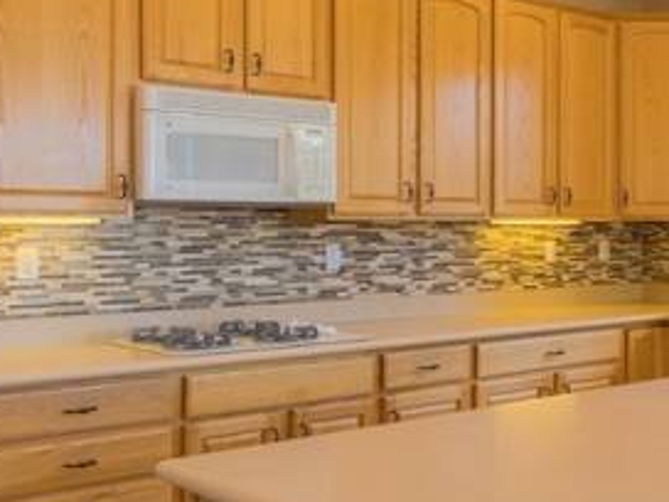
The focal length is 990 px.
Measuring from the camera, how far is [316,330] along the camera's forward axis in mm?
3597

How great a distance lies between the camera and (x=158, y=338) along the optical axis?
346 centimetres

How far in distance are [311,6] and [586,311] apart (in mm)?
2063

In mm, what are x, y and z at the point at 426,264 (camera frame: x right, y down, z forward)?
(432, 60, 4470)

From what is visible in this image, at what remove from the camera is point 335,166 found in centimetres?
373

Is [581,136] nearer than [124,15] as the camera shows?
No

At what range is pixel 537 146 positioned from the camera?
14.4 feet

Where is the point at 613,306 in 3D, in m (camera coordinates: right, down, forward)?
(1.48, 0.29, 5.06)

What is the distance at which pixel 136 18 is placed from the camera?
131 inches

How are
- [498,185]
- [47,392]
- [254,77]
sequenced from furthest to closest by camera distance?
[498,185], [254,77], [47,392]

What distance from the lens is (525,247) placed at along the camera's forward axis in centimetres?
483

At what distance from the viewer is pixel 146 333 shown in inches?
141

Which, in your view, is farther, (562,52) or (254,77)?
(562,52)

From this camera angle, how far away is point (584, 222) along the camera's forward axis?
495 cm

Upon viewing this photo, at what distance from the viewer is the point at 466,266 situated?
461cm

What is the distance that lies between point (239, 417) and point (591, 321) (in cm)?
167

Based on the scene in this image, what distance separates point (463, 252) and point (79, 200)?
6.40 ft

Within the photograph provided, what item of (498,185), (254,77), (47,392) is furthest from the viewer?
(498,185)

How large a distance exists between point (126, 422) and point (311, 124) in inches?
49.4

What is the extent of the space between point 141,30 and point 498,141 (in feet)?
5.36

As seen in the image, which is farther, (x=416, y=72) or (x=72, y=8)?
(x=416, y=72)

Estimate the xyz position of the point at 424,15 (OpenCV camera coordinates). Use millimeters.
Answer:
(378, -960, 4021)

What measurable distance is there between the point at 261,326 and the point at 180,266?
41 cm
